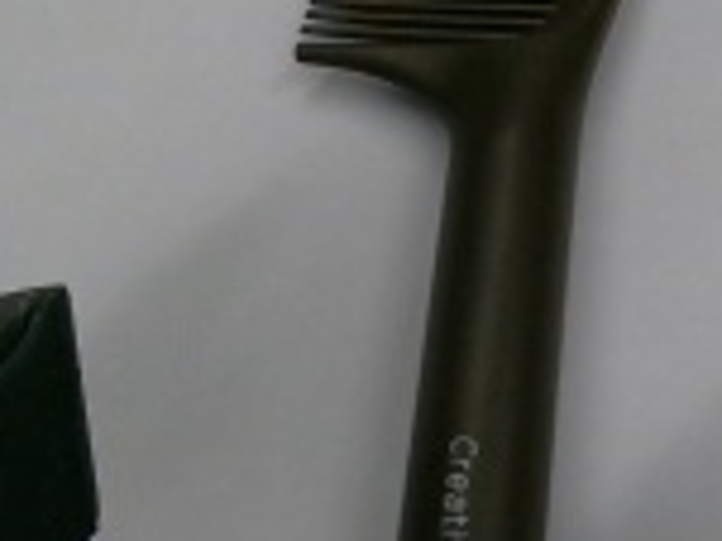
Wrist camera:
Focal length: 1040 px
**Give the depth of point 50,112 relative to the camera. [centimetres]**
17.4

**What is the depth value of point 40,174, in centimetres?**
17.0

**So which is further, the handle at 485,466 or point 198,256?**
point 198,256

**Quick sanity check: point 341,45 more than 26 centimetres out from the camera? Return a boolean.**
False

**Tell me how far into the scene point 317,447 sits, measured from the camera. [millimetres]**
148

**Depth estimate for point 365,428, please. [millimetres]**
148

